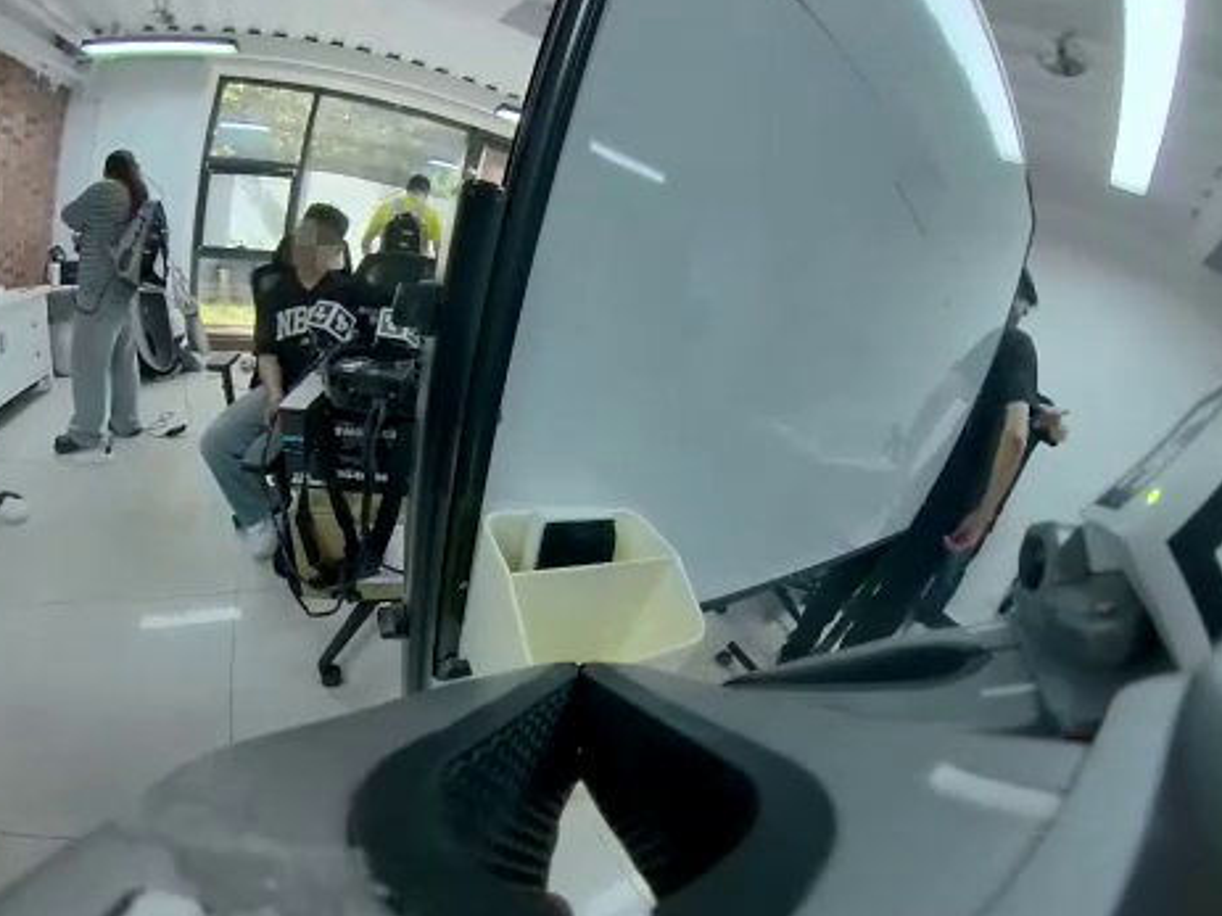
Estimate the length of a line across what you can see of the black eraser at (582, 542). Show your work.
Physical size ≈ 5.1 cm
Opposite edges: (540, 545), (617, 540)
Apparent size = √((617 - 540)² + (545 - 540)²) = 77 px
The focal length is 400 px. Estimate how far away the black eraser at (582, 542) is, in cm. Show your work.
Depth = focal length · physical size / apparent size = 400 · 5.1 / 77 = 26.5 cm
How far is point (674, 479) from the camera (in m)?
0.305
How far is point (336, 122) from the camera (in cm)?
263.9
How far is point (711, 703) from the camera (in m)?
0.074
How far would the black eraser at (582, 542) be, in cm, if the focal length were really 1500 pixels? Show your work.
Depth = focal length · physical size / apparent size = 1500 · 5.1 / 77 = 99.4 cm
